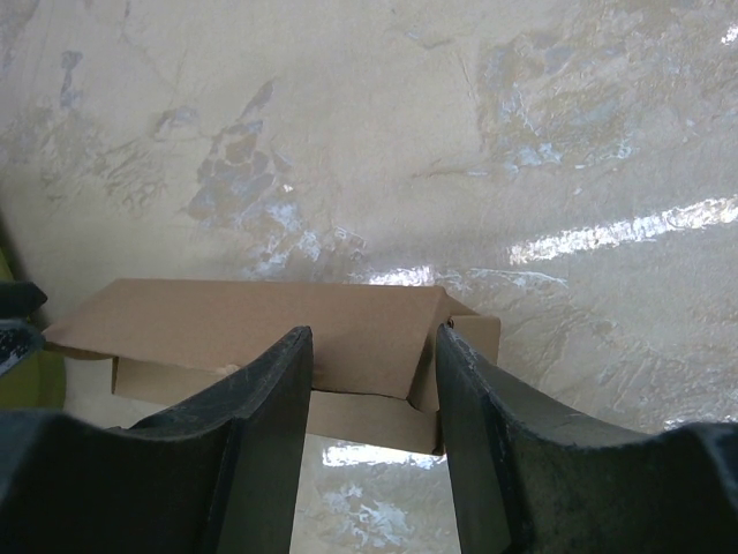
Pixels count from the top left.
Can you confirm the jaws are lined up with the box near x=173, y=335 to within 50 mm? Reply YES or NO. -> NO
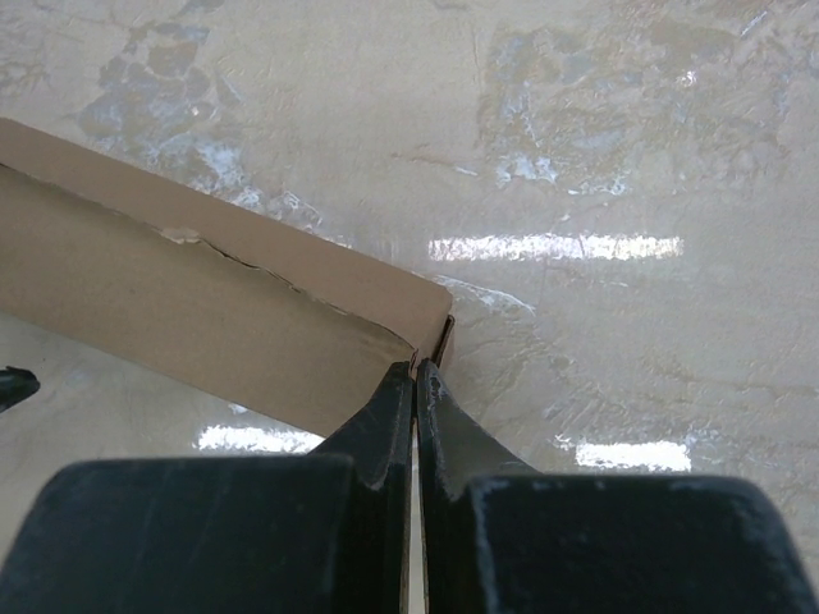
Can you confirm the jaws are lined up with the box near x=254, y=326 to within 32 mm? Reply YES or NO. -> NO
